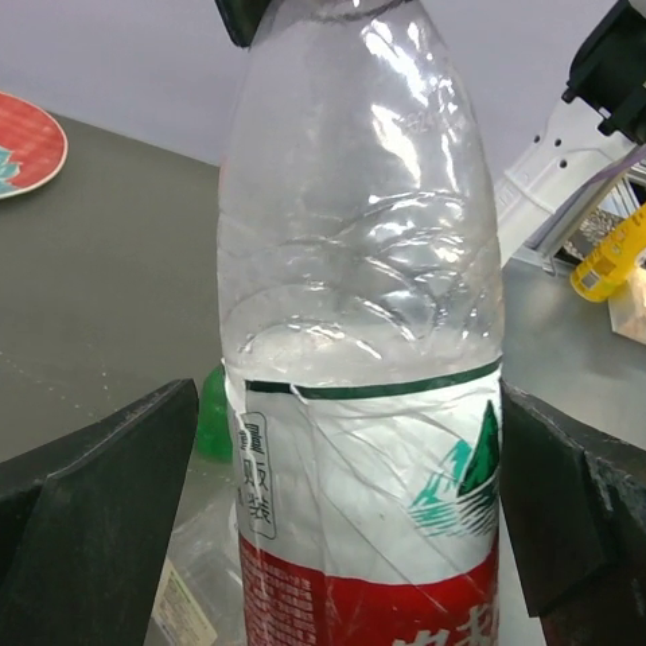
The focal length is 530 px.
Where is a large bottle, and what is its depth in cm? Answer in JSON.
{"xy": [361, 303], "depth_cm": 9.2}
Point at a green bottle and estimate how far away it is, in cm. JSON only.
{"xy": [214, 447], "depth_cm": 47.5}
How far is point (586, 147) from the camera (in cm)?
43.7
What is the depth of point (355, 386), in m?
0.09
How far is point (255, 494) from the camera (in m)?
0.10
